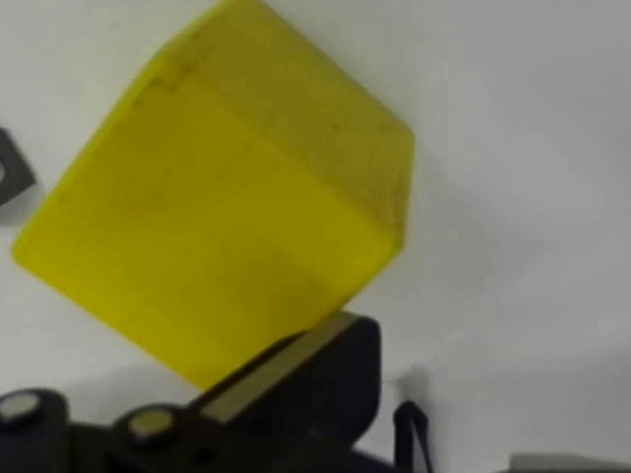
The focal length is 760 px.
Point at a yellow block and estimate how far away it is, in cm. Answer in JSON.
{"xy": [214, 229], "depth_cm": 12.6}
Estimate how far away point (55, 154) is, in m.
0.177
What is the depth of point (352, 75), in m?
0.164
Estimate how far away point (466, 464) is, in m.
0.209
